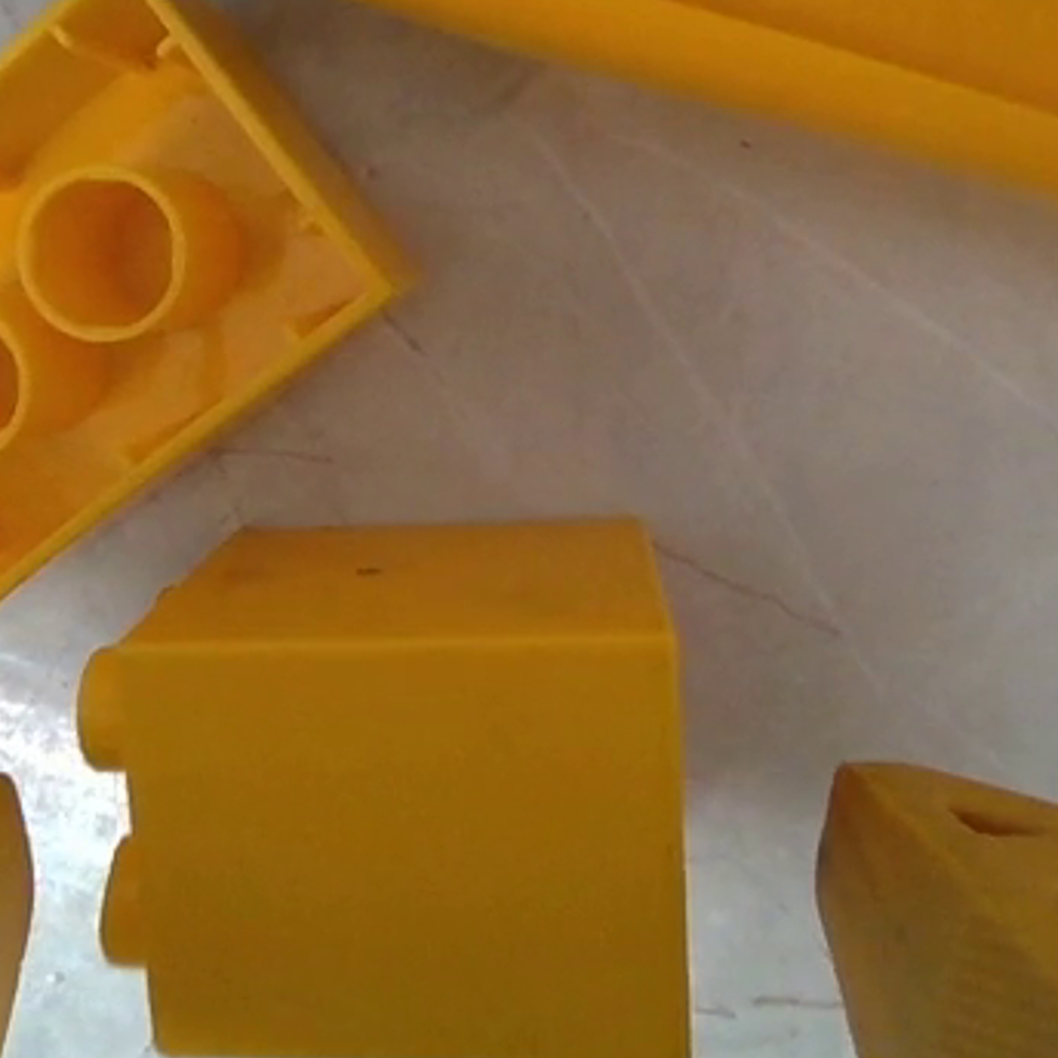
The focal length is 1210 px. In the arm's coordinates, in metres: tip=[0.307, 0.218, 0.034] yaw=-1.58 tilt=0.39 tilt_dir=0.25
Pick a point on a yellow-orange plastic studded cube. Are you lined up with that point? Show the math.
Yellow-orange plastic studded cube: at (401, 779)
Where the gripper would land: (420, 837)
Offset right in the picture ≈ 0.000 m
Offset up in the picture ≈ 0.009 m
Picture right, in the arm's axes = (cos(yaw), sin(yaw)) = (cos(-1.58), sin(-1.58)) = (-0.009, -1.000)
Picture up, in the arm's axes = (-sin(yaw), cos(yaw)) = (1.000, -0.009)
Move = offset right * picture right + offset up * picture up = 0.000 * (-0.009, -1.000) + 0.009 * (1.000, -0.009) = (0.009, 0.000) m
New position = tip + move = (0.307, 0.218) + (0.009, 0.000) = (0.316, 0.218) m
Length of the move = sqrt(0.009^2 + 0.000^2) = 0.009 m
Lined up (within 0.02 m)? 0.009 < 0.02, so yes
